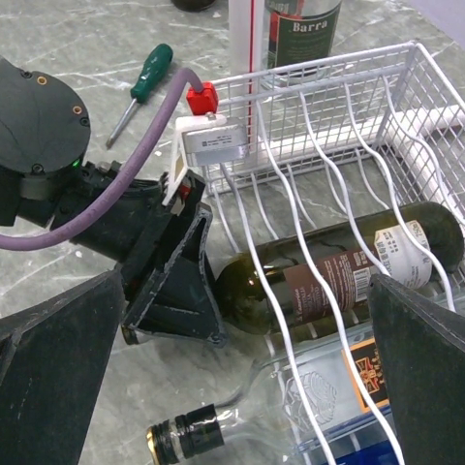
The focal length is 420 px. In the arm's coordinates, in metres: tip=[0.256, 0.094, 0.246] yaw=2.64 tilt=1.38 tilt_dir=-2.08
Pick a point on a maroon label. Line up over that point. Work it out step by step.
Maroon label: pixel (344, 268)
Spot straight below the gripper: (241, 388)
Offset right in the picture ≈ 0.079 m
Offset up in the picture ≈ 0.079 m
Picture right, in the arm's axes = (cos(yaw), sin(yaw)) = (cos(2.64), sin(2.64)) = (-0.877, 0.481)
Picture up, in the arm's axes = (-sin(yaw), cos(yaw)) = (-0.481, -0.877)
Move = offset right * picture right + offset up * picture up = 0.079 * (-0.877, 0.481) + 0.079 * (-0.481, -0.877) = (-0.107, -0.031) m
Goal = tip + move = (0.256, 0.094) + (-0.107, -0.031) = (0.149, 0.063) m
Distance to move = sqrt((-0.107)^2 + (-0.031)^2) = 0.111 m
Lined up before the move (within 0.02 m)? 0.111 >= 0.02, so no
